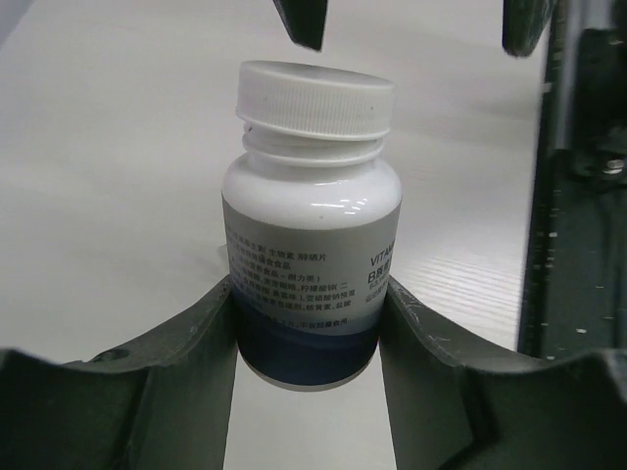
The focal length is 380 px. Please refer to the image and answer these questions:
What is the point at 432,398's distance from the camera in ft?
0.24

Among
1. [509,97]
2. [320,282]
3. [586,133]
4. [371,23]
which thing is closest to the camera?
[320,282]

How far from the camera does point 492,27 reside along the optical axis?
462mm

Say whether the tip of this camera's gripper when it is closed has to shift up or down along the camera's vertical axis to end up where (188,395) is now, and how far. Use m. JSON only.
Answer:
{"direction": "down", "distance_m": 0.018}

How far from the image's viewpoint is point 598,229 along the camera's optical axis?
362 mm

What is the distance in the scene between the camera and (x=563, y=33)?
454 millimetres

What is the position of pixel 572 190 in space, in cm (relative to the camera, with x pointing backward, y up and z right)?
(-37.9, 4.8, 25.6)

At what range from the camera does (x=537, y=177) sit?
39.3 centimetres

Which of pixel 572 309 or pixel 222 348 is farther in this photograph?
pixel 572 309

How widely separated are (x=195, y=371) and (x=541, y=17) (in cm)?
12.0

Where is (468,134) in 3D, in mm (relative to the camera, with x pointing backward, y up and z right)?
(-414, 113, 165)

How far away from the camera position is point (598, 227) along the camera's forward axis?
0.36m

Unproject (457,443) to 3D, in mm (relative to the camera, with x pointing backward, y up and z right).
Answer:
(-65, -35, 24)

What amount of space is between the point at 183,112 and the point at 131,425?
1.480 feet

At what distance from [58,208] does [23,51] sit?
0.852ft

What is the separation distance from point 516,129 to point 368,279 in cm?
39.0

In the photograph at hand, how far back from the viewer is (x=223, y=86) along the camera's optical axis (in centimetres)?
46.3

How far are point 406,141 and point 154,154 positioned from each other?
0.28 metres

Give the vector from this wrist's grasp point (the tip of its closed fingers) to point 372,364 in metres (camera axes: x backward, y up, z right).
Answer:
(-0.191, -0.095, 0.052)

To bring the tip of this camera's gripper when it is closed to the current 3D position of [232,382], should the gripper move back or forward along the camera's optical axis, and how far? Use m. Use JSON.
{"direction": "back", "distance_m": 0.021}

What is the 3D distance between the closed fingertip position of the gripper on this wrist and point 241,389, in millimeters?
234

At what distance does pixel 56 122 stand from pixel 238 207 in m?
0.49

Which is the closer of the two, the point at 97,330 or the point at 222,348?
the point at 222,348

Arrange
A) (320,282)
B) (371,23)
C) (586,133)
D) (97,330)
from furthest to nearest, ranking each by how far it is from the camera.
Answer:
(371,23)
(586,133)
(97,330)
(320,282)

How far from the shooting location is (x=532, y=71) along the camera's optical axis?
1.431ft

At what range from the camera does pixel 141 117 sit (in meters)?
0.46

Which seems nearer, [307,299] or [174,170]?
[307,299]
